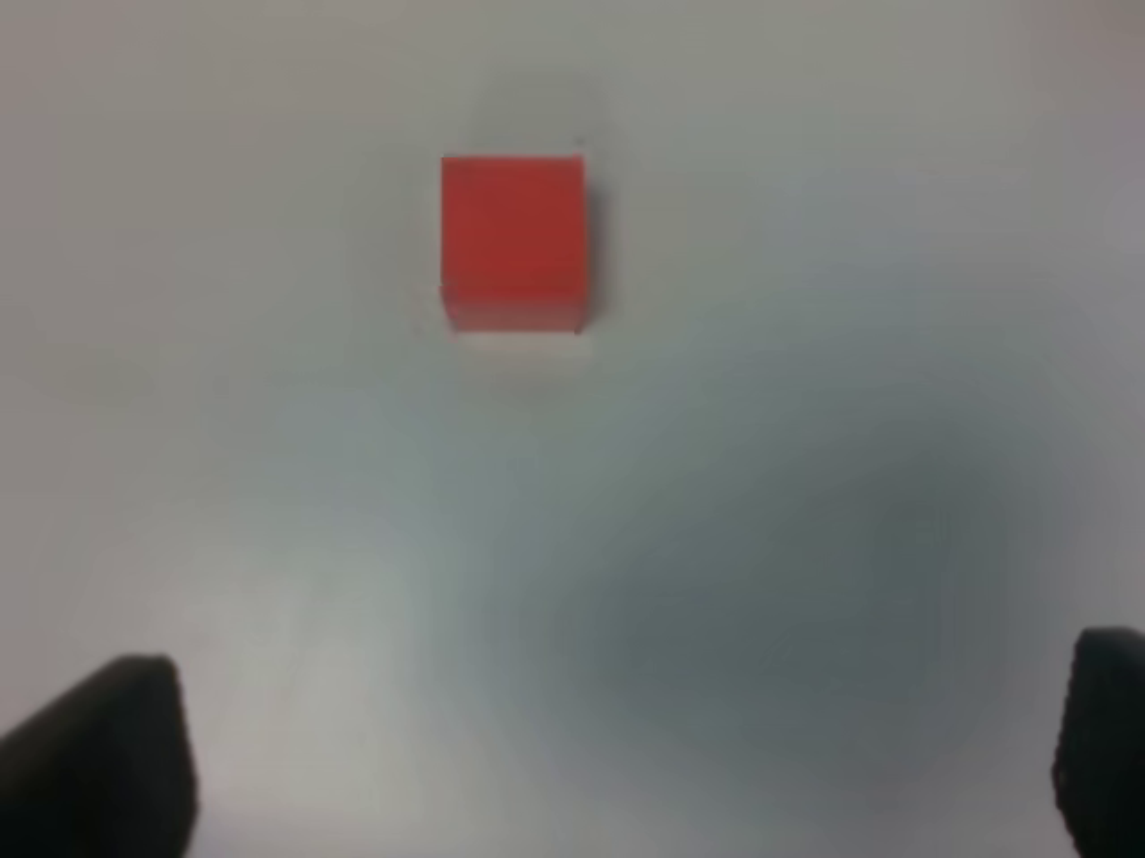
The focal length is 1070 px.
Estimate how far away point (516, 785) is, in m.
0.287
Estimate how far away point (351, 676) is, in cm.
29.0
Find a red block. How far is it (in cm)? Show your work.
Location: (514, 243)
Opposite edges: (516, 156), (516, 331)
Apparent size = 331 - 156 = 175 px
Physical size ≈ 4.7 cm
Depth = focal length * physical size / apparent size = 1070 * 4.7 / 175 = 28.7 cm
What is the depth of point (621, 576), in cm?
29.6
